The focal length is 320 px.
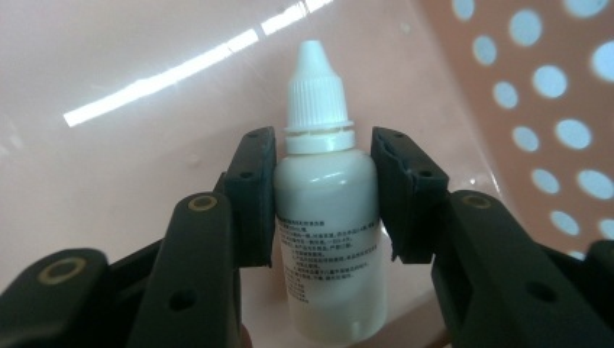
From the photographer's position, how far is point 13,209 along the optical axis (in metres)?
0.11

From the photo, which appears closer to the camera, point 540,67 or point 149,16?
point 540,67

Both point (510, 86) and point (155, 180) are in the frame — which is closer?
point (510, 86)

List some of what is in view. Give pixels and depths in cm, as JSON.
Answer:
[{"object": "small white dropper bottle", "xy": [326, 218], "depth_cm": 8.5}]

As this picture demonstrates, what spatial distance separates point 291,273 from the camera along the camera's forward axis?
9.2 centimetres

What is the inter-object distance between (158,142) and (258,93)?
0.04 m

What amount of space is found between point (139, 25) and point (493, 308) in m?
0.13

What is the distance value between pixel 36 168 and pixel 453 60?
0.495 ft

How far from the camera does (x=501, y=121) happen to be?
0.335ft

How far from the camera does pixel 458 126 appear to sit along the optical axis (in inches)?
4.58

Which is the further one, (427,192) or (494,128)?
(494,128)

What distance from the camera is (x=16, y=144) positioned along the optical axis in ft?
0.36

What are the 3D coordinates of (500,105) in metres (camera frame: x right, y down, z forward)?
(0.061, -0.022, 0.099)

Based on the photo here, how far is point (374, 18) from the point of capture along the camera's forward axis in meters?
0.11

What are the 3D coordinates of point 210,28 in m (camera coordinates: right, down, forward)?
(-0.034, -0.052, 0.111)

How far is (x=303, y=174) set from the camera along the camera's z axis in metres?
0.08

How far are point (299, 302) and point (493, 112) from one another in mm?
87

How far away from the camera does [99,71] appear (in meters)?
0.11
